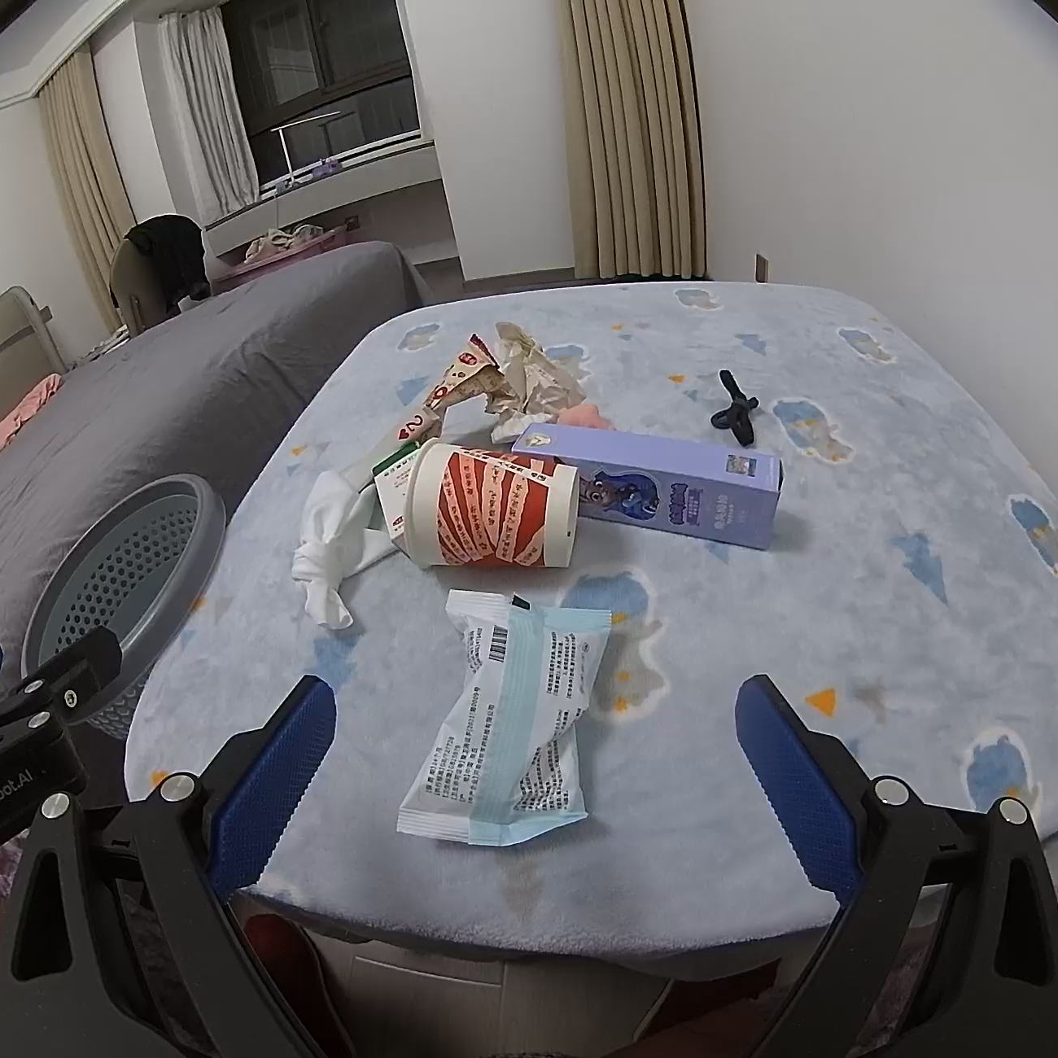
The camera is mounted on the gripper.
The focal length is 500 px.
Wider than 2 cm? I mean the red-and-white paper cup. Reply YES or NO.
YES
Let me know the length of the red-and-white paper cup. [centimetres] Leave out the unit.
8.4
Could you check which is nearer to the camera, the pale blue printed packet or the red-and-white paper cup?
pale blue printed packet
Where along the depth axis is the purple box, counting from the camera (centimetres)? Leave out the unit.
26.6
